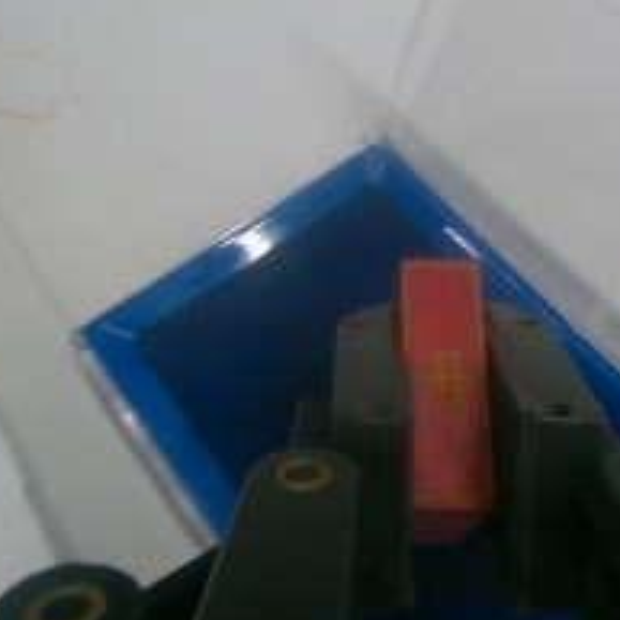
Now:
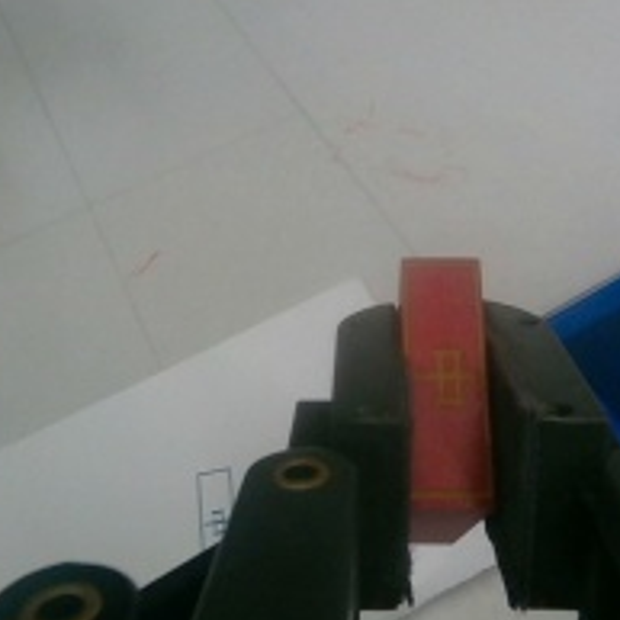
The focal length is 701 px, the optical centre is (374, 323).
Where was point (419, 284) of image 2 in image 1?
moved
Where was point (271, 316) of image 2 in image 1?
out of view
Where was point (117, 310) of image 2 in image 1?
out of view
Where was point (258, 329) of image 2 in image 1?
out of view
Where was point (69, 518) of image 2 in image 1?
out of view
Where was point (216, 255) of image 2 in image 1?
out of view
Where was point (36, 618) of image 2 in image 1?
on the gripper
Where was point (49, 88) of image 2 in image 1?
out of view
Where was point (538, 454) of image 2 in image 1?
on the gripper
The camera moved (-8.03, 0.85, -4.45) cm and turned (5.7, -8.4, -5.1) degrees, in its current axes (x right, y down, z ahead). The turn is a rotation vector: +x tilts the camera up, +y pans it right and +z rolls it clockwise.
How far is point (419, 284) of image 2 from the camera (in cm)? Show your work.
Match in image 1: it moved, so can't triangulate
Depth by eye ≈ 10.1 cm
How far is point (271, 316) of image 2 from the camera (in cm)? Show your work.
Match in image 1: out of view, so can't triangulate
Depth by eye ≈ 23.0 cm
